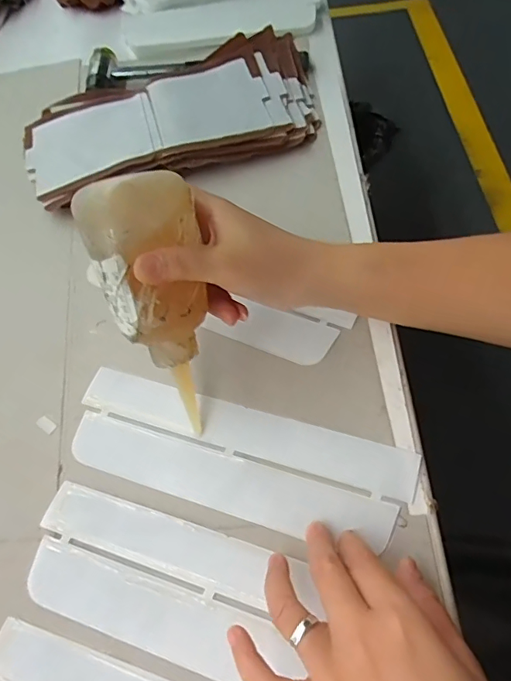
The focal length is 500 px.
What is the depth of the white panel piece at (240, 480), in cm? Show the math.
Edge pixels: (83, 403), (416, 493)
Real size ≈ 22.4 cm
Size in pixels = sqrt((416 - 83)^2 + (493 - 403)^2) = 345 px
Depth = focal length * real size / size in pixels = 500 * 22.4 / 345 = 32.5 cm
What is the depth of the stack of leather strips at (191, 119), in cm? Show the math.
Edge pixels: (24, 154), (308, 80)
Real size ≈ 28.3 cm
Size in pixels = sqrt((308 - 24)^2 + (154 - 80)^2) = 293 px
Depth = focal length * real size / size in pixels = 500 * 28.3 / 293 = 48.3 cm
